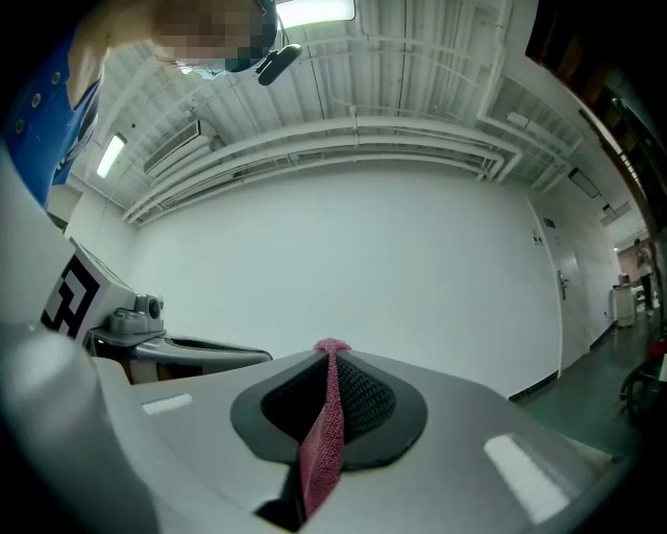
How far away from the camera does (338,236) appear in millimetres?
1247

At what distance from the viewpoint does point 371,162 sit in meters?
1.478

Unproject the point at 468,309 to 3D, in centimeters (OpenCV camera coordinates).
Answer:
(100.8, 29.5, 94.3)

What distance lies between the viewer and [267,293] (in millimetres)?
1177

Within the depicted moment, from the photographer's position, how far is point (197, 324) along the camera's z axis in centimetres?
117.9

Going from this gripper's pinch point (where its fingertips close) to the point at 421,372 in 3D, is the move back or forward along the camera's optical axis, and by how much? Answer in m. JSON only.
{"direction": "back", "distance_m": 0.035}

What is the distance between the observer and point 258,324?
1.110 m

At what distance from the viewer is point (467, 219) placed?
1.151 meters

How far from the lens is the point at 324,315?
1.074m

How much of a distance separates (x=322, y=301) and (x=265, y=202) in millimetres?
1173

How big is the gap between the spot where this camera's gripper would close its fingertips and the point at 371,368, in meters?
0.038

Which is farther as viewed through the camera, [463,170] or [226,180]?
[226,180]

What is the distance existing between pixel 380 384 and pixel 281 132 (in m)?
1.636

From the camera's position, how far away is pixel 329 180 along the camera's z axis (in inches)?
57.12

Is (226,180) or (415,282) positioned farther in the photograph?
(226,180)

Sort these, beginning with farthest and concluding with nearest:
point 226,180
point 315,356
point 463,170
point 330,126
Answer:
1. point 226,180
2. point 463,170
3. point 330,126
4. point 315,356

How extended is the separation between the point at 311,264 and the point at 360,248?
39.6 centimetres

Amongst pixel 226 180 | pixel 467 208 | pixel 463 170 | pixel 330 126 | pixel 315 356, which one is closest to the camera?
pixel 315 356

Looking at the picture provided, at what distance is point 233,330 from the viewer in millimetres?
1121

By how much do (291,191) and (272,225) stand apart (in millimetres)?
427

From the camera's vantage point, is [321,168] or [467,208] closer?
[467,208]

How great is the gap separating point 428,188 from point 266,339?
77.20 inches

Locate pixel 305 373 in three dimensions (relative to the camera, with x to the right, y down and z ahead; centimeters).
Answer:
(-1.6, 6.2, 8.3)

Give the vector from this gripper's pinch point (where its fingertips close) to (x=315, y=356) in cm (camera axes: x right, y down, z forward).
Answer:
(-0.6, 0.8, -0.4)

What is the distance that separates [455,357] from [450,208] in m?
1.259

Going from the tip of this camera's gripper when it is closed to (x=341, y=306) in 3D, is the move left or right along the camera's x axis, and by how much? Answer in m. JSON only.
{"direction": "right", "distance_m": 0.063}

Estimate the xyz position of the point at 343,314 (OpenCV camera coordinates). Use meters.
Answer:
(0.070, 0.310, 1.061)
